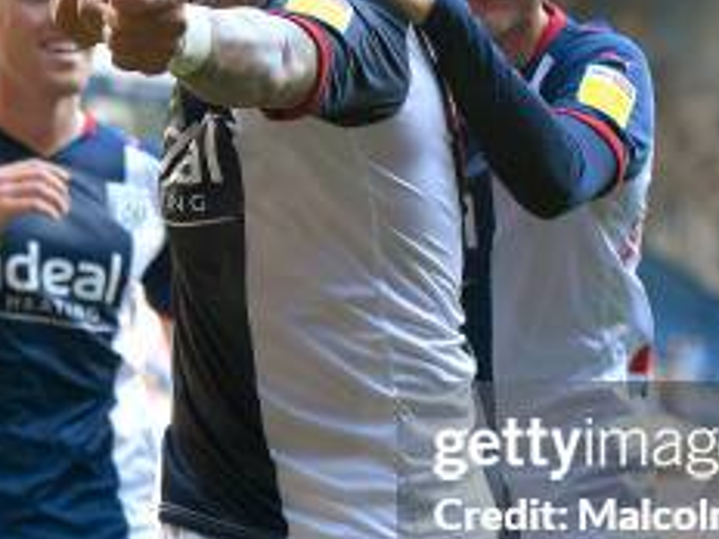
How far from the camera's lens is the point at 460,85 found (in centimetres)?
422

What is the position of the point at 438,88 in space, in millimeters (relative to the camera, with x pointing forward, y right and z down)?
(4294, 115, -263)

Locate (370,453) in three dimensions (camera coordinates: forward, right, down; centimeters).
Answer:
(433, 2, 27)

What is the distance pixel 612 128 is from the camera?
4.85 metres

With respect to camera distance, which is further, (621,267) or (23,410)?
(23,410)

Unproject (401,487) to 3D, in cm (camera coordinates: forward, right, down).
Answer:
(433, 6, 32)

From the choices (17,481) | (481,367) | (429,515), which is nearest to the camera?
(429,515)

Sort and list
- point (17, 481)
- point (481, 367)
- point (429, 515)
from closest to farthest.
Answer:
point (429, 515) → point (481, 367) → point (17, 481)

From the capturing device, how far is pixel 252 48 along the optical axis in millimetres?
3747

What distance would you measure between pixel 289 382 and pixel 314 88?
60cm

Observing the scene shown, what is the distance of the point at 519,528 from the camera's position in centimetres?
532

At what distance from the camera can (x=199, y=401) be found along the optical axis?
446 centimetres

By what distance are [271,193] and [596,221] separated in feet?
4.03

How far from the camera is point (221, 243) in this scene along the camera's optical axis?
4316mm

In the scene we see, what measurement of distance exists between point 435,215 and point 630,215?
1.14 meters

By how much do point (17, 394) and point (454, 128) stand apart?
254 cm

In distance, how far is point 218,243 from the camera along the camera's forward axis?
14.2 feet

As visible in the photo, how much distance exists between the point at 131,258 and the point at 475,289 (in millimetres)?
1706

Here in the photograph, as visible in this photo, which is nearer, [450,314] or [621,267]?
[450,314]

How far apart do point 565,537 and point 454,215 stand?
3.75 feet

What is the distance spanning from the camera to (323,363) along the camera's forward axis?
14.1 feet

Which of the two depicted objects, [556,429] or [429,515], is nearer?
[429,515]

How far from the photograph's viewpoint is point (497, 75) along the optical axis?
4.23m
